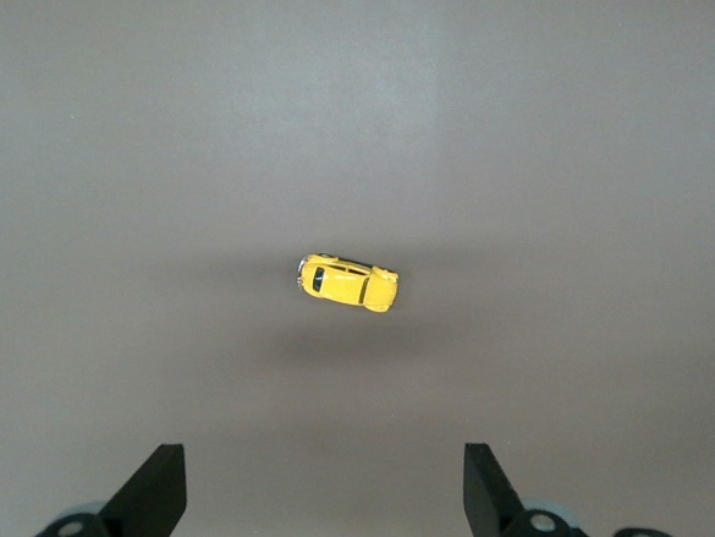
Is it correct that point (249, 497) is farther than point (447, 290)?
Yes

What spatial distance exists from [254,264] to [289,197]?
84 millimetres

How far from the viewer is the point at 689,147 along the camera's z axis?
0.505 metres

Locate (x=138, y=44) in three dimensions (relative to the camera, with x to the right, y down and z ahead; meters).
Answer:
(-0.222, -0.226, 0.477)

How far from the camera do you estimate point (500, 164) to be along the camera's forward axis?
507 millimetres

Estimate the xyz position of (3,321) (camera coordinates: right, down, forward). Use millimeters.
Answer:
(-407, 60, 537)

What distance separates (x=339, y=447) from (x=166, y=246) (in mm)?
311

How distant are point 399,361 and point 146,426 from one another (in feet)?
1.035

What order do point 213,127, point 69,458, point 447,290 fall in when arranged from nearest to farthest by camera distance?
point 213,127 → point 447,290 → point 69,458

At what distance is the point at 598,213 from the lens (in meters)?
0.519

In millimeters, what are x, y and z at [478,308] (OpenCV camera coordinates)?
(138, 46, 540)

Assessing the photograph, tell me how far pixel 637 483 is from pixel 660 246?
0.303 metres

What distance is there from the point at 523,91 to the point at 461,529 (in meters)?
0.532

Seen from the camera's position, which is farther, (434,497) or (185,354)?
(434,497)

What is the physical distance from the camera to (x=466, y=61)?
485 millimetres

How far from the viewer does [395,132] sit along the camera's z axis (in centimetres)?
49.9

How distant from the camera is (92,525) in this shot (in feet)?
0.342

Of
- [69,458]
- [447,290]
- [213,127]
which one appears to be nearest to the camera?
[213,127]

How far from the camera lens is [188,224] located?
51.6 centimetres

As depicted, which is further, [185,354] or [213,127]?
[185,354]

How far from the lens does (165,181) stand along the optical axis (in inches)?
19.94

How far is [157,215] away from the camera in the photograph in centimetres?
51.4

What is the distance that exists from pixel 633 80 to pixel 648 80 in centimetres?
1.5
